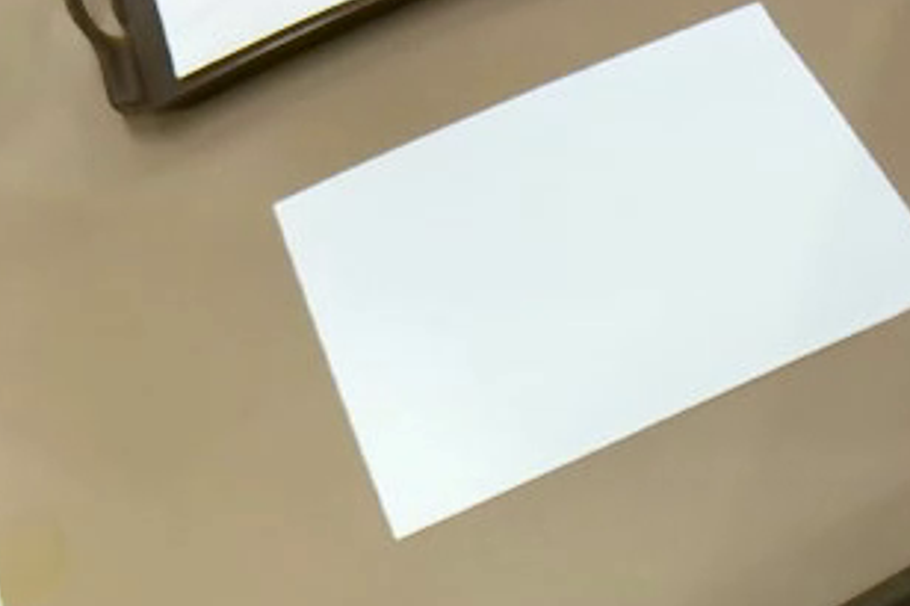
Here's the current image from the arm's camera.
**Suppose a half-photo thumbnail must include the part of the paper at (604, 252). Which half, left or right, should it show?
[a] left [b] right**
[b] right

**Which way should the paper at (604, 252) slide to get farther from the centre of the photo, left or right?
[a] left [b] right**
[b] right

